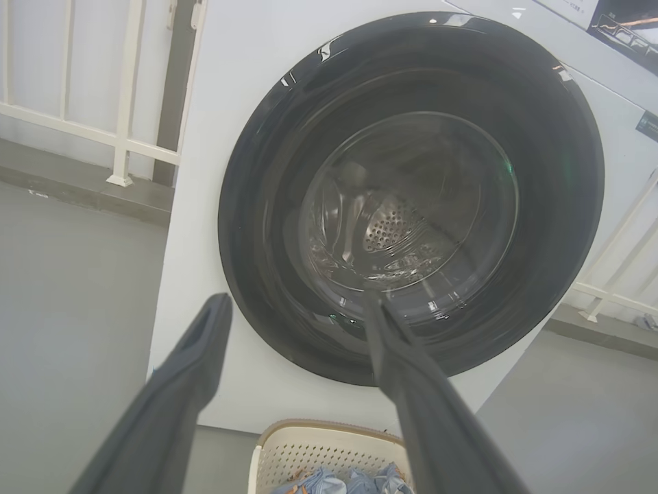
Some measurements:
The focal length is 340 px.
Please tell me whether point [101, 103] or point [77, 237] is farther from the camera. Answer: point [101, 103]
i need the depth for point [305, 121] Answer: 36.4 cm
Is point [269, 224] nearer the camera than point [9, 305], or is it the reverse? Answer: point [269, 224]
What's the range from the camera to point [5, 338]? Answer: 58.3 cm
